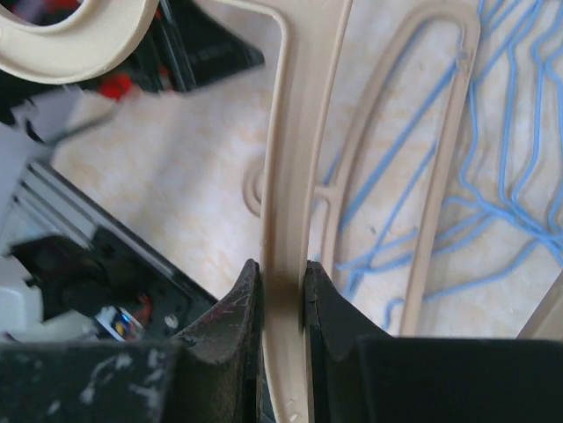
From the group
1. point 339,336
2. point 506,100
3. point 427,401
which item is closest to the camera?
point 427,401

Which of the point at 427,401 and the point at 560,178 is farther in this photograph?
the point at 560,178

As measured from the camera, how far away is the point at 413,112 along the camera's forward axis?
0.38 meters

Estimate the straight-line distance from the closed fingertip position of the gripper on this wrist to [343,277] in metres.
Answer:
0.26

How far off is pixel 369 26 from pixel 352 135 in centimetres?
12.2

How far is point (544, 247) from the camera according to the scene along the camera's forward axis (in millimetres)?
322

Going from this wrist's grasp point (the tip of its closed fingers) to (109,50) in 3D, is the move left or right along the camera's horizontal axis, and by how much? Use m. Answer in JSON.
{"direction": "left", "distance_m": 0.058}

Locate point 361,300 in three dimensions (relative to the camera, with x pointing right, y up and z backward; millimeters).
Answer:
(84, -92, -390)

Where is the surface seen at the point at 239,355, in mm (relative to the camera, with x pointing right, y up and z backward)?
(-7, -23, -61)

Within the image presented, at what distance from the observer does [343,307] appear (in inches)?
3.73

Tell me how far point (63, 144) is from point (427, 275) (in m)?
0.59

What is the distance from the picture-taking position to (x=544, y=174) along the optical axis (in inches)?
12.85

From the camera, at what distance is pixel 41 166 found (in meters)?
0.64

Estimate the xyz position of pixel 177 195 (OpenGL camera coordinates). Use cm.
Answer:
(-13.8, 2.1, -51.3)

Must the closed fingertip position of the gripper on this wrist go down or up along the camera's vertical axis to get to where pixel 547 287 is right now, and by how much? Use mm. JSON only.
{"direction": "down", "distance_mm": 45}

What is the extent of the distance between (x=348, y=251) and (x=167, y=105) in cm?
32.7

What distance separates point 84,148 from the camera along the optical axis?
0.61 metres

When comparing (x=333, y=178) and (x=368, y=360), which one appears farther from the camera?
(x=333, y=178)

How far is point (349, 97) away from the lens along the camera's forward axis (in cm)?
41.6

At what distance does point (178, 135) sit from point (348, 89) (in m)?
0.24

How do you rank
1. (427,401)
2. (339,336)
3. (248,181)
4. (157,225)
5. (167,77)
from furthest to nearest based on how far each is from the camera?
(157,225)
(248,181)
(167,77)
(339,336)
(427,401)

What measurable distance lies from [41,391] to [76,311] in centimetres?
44.3

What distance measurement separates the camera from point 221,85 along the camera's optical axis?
0.50 meters

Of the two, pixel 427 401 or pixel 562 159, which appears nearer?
pixel 427 401

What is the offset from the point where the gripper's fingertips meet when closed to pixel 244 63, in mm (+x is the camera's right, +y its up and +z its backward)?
(-35, 147, -178)

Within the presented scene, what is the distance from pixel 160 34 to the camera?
280mm

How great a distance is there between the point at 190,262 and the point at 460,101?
362mm
